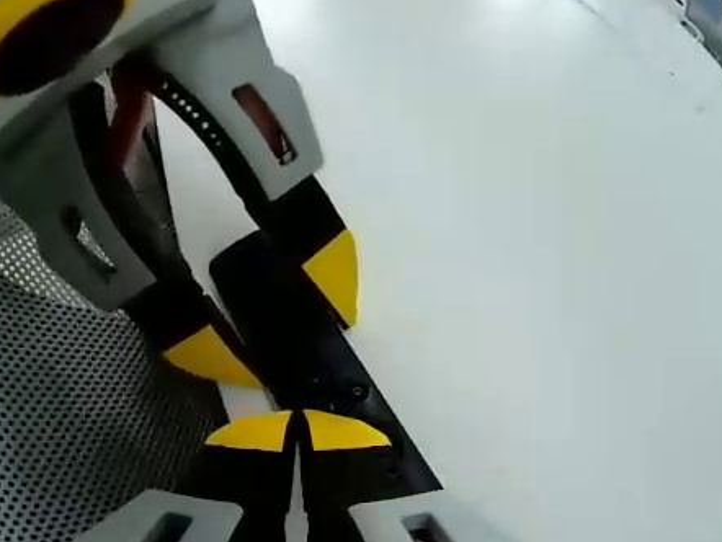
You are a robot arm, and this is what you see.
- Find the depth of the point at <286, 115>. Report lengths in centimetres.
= 9.5
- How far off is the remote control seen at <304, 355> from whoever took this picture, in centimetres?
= 15.0
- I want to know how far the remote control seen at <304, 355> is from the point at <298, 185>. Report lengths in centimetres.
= 7.6
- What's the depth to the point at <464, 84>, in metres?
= 0.228
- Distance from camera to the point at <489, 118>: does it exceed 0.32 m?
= no
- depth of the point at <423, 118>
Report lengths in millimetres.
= 213
